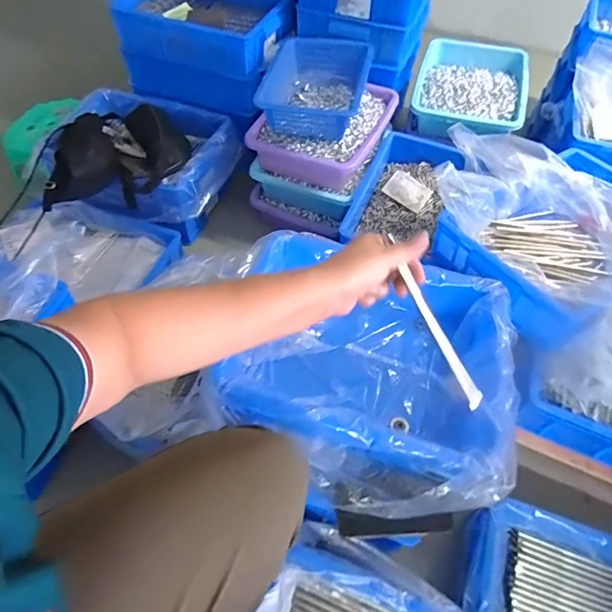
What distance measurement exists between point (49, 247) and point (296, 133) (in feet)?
1.92

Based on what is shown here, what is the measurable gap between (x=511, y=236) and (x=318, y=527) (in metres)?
0.66

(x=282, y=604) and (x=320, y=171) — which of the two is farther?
(x=320, y=171)

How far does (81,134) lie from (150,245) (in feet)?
1.03

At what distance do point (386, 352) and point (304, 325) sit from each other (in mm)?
367

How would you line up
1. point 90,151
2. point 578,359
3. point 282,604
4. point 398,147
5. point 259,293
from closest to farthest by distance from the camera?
point 259,293, point 282,604, point 578,359, point 90,151, point 398,147

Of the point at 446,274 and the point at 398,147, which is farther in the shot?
the point at 398,147

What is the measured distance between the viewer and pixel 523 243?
2.895 ft

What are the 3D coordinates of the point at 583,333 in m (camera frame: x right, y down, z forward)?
(0.450, 0.042, 0.714)

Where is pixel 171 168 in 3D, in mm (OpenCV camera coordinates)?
(-321, -329, 999)

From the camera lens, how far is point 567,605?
757 millimetres

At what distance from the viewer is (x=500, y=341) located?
0.68 metres

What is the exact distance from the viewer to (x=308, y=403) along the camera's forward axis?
60.4 centimetres

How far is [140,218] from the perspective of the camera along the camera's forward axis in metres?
1.07

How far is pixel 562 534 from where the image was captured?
0.78 m

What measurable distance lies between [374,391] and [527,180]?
573 millimetres

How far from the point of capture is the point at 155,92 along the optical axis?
117.6 cm

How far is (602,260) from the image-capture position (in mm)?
859

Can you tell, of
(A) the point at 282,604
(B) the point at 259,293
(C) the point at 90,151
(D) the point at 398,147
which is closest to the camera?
(B) the point at 259,293

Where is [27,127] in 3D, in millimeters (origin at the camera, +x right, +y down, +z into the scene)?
(-794, -511, 1181)

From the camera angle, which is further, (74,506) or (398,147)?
(398,147)

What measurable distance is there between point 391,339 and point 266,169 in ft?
1.85

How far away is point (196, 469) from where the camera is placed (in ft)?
1.45
